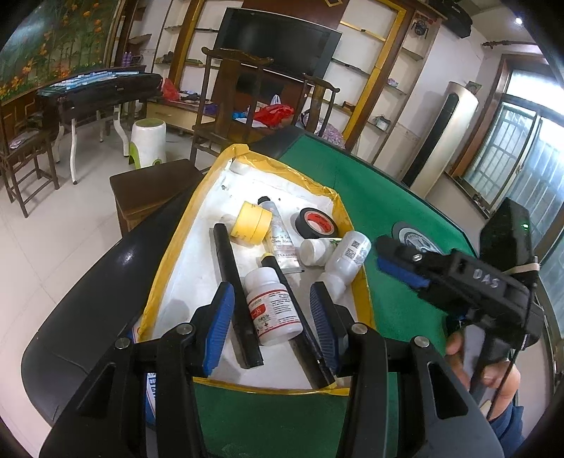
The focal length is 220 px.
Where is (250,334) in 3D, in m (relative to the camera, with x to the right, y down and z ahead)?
(-0.015, 0.073, 0.142)

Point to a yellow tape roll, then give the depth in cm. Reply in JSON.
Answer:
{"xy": [250, 221], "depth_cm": 20.0}

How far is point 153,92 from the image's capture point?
3.833 feet

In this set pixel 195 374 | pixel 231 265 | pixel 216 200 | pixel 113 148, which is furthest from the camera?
pixel 113 148

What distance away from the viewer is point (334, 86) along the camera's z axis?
1725 millimetres

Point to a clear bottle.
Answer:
[347,257]

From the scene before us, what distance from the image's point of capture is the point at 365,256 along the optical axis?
0.678 feet

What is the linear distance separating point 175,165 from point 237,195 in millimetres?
622

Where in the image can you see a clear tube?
[282,242]

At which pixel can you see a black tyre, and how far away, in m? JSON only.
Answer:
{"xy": [416, 240], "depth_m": 0.398}

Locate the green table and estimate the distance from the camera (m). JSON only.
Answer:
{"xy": [373, 197], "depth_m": 0.475}

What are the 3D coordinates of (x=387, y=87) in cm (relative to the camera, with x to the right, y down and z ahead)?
(112.2, -138.6, 152.3)

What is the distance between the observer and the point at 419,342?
0.060 m

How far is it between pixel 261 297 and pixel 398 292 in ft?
0.716

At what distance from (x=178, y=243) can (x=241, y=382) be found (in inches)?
4.44

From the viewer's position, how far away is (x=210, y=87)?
79.59 inches

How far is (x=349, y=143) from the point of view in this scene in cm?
196.1

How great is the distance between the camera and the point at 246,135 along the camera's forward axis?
104.0cm

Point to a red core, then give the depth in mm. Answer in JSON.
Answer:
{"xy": [315, 221], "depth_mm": 283}

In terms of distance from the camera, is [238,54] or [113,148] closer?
[238,54]

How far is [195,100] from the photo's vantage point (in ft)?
6.438

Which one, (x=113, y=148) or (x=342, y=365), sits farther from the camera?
(x=113, y=148)

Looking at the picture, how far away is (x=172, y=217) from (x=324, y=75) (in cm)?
220.3
